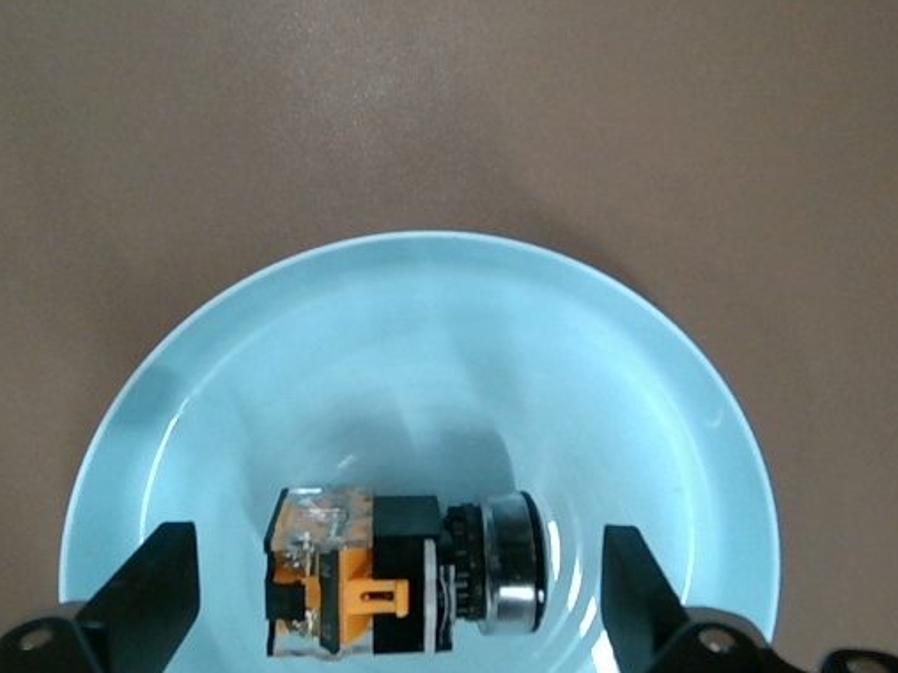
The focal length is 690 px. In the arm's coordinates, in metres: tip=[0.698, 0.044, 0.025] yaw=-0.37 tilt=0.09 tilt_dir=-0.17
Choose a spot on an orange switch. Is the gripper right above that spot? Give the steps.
Orange switch: pixel (404, 569)
Where the gripper would land: (400, 562)
Gap right in the image ≈ 0.002 m
Gap up in the image ≈ -0.002 m
Image right, in the arm's axes = (cos(yaw), sin(yaw)) = (cos(-0.37), sin(-0.37)) = (0.932, -0.362)
Image up, in the arm's axes = (-sin(yaw), cos(yaw)) = (0.362, 0.932)
Move = gap right × image right + gap up × image up = 0.002 × (0.932, -0.362) + (-0.002) × (0.362, 0.932) = (0.001, -0.003) m
New position = tip + move = (0.698, 0.044) + (0.001, -0.003) = (0.699, 0.041) m
Length of the move = √(0.001² + (-0.003)²) = 0.003 m
Lined up (within 0.02 m)? 0.003 < 0.02, so yes
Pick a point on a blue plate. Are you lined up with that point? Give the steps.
Blue plate: pixel (615, 349)
Where the gripper would land: (400, 562)
Gap right in the image ≈ 0.061 m
Gap up in the image ≈ 0.047 m
Image right, in the arm's axes = (cos(yaw), sin(yaw)) = (cos(-0.37), sin(-0.37)) = (0.932, -0.362)
Image up, in the arm's axes = (-sin(yaw), cos(yaw)) = (0.362, 0.932)
Move = gap right × image right + gap up × image up = 0.061 × (0.932, -0.362) + 0.047 × (0.362, 0.932) = (0.074, 0.022) m
New position = tip + move = (0.698, 0.044) + (0.074, 0.022) = (0.772, 0.066) m
Length of the move = √(0.074² + 0.022²) = 0.077 m
Lined up (within 0.02 m)? 0.077 ≥ 0.02, so no
